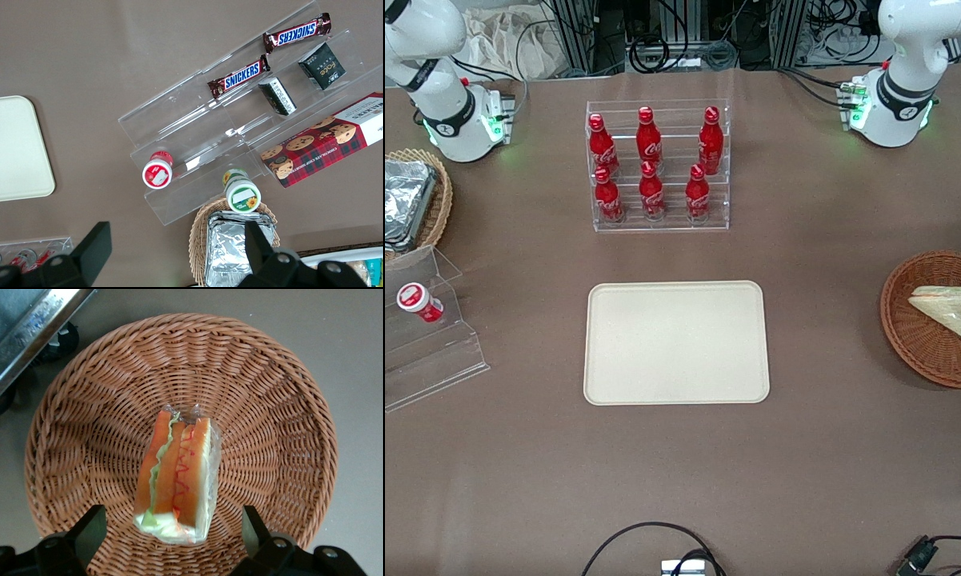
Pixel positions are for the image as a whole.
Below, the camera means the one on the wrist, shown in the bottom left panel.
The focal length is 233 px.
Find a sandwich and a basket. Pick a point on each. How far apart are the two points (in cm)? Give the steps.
Sandwich: at (177, 477), depth ≈ 16.0 cm
Basket: at (282, 427), depth ≈ 25.8 cm
Gap in the image plane ≈ 11.6 cm
Depth gap = 25.8 - 16.0 = 9.8 cm
Total distance = √(gap in the image plane² + depth gap²) = √(11.6² + 9.8²) = 15.2 cm
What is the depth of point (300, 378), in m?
0.211
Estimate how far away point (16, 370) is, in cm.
16.6
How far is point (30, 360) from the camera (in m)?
0.169
